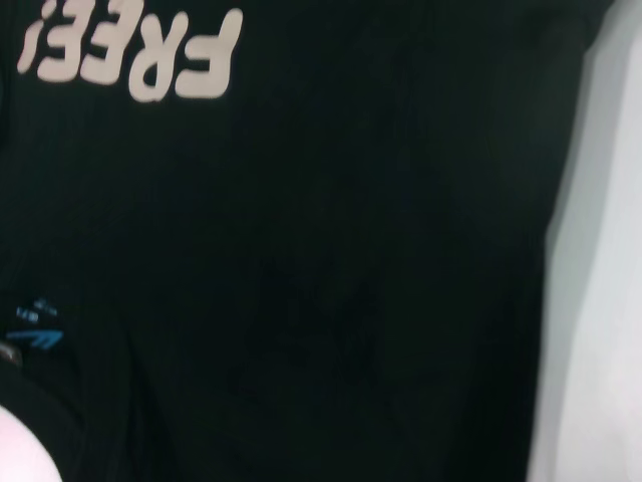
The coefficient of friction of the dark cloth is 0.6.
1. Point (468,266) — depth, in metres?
Approx. 0.23 metres
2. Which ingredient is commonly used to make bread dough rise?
Yeast
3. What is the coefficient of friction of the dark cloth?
The coefficient of friction of the dark cloth is 0.6.
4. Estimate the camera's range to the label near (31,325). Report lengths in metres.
Approx. 0.34 metres
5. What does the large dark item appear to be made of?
It appears to be made of fabric.
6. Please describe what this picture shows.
The picture shows a close view of a dark garment with pale, upside-down lettering and a small blue marking, lying on a white surface.
